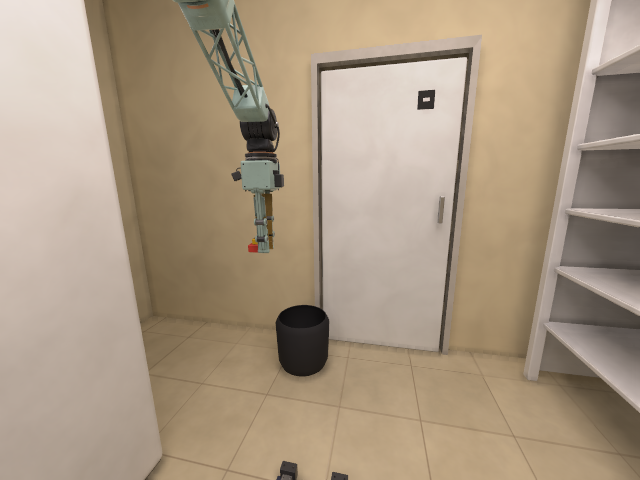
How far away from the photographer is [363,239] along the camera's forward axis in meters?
1.953

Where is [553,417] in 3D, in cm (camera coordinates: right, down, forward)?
(128.6, 97.8, 146.7)

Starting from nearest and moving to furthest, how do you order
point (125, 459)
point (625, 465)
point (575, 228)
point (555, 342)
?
point (125, 459) → point (625, 465) → point (575, 228) → point (555, 342)

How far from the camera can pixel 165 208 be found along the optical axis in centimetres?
232.9

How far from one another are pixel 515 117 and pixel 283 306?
2122mm

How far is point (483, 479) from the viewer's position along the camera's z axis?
116.8 centimetres

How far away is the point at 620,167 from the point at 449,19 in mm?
1272

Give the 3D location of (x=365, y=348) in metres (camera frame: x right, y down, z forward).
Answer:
(0.356, 0.849, 2.085)

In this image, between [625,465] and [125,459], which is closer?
[125,459]

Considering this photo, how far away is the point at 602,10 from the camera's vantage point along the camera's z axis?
127.7 cm

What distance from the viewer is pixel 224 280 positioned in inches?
92.91

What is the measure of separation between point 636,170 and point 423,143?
1093 millimetres

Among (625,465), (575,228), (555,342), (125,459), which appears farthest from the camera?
(555,342)

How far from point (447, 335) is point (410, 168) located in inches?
48.94

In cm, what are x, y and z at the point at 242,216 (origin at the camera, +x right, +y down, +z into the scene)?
(-63.7, -19.3, 218.8)

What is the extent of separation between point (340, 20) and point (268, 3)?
517 mm

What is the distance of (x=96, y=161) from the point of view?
914 millimetres

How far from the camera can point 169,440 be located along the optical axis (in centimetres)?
135.9

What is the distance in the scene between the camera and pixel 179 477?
46.81 inches

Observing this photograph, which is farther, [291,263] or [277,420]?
[291,263]

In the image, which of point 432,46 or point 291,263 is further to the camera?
point 291,263

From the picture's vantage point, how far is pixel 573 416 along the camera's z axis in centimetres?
147.2

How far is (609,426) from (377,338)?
1.299 meters
